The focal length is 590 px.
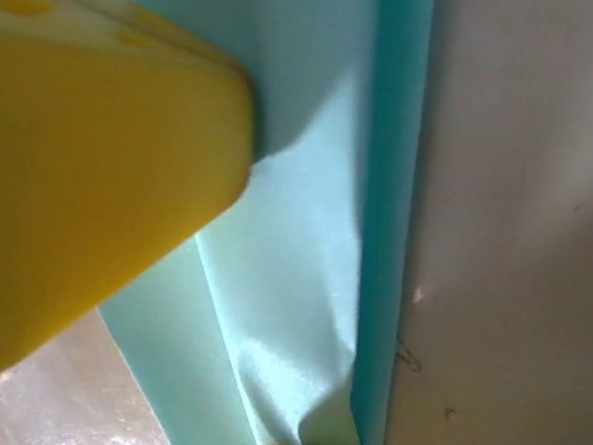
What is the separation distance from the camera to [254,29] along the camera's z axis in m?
0.07

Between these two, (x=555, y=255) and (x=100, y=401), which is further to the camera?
(x=100, y=401)

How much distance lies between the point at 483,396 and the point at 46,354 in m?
0.10

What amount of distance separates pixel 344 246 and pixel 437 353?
0.02 meters

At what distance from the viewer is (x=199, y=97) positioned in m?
0.06

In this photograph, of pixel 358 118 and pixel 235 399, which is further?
pixel 235 399

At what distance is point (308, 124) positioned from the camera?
74 mm

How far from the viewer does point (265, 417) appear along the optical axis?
3.56 inches

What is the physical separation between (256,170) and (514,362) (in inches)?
1.62

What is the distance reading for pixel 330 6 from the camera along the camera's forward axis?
0.224 feet

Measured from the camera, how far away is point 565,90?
0.06 meters

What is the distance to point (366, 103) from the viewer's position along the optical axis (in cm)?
6.9

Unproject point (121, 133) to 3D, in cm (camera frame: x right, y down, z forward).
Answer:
(-1.6, -0.8, 5.5)

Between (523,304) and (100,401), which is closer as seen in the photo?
(523,304)

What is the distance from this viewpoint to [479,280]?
0.07 m

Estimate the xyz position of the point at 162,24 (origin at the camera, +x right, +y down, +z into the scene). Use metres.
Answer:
(-0.017, -0.026, 0.077)

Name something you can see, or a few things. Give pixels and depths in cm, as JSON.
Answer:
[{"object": "paper", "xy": [300, 159], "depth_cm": 7.6}]
